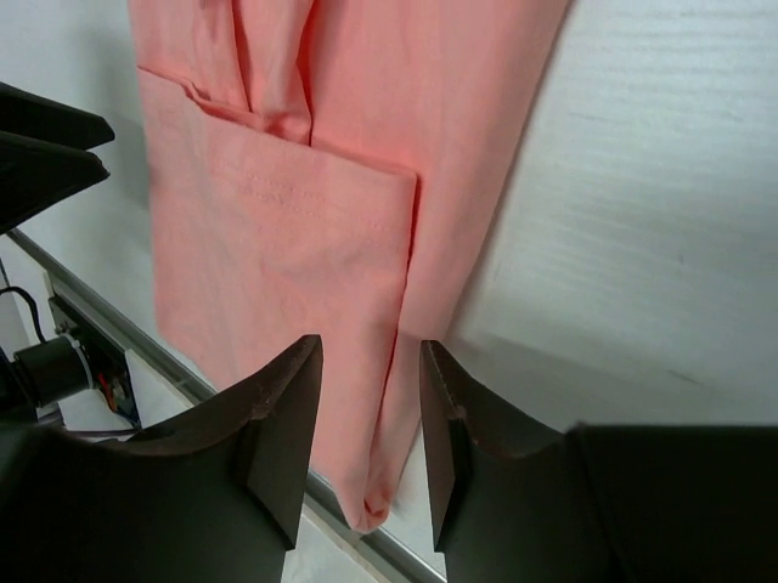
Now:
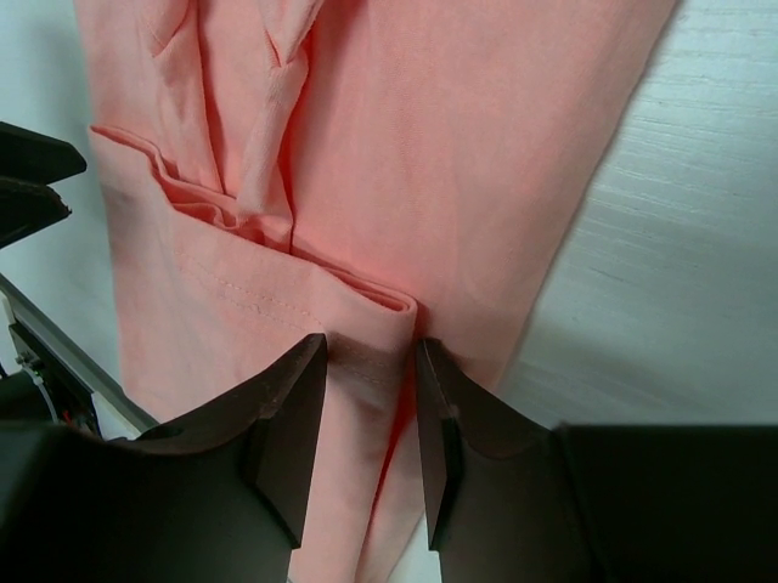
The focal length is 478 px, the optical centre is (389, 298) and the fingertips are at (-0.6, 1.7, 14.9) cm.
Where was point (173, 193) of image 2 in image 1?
[205, 107]
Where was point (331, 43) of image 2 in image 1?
out of view
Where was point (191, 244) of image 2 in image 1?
[222, 146]
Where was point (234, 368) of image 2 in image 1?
[258, 261]
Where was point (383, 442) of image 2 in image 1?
[391, 313]
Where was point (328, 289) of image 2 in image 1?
[342, 171]
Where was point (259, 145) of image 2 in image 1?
[282, 38]
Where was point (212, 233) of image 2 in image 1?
[240, 132]
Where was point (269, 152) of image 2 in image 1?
[290, 45]
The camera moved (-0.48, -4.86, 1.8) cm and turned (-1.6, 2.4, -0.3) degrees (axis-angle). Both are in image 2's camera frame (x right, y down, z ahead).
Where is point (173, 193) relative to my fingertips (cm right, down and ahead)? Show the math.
Same point in image 1: (205, 107)
Lens distortion: small
Corrected for the turn = (205, 107) rotated by (1.6, -2.4, 0.3) degrees = (180, 87)
Shift in y = 87 - 193 = -106 px
Pixels from centre = 87 - 298 = -211 px
Depth = (focal length × move down - pixels from centre × move ahead) / shift = (478 × (-4.86) - (-211) × 1.8) / (-106) = (-2323.08 - (-379.8)) / (-106) = -1943.28 / (-106) = 18.3 cm
Right of the camera ≈ -8.4 cm
Down from the camera ≈ -4.1 cm
Offset = (right, down, depth) - fingertips = (-8.4, -4.1, 18.3) - (-0.6, 1.7, 14.9) = (-7.8, -5.8, 3.4) cm
Between the fingers? no
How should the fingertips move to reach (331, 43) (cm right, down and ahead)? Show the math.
Same point in image 1: out of view, so can't triangulate
Depth ≈ 13.2 cm
Right of the camera = (x - centre x) × depth / focal length = (331 - 389) × 13.2 / 478 = -1.6 cm
Down from the camera = (y - centre y) × depth / focal length = (43 - 298) × 13.2 / 478 = -7.0 cm
Offset = (right, down, depth) - fingertips = (-1.6, -7.0, 13.2) - (-0.6, 1.7, 14.9) = (-1.0, -8.7, -1.7) cm
Between the fingers? no
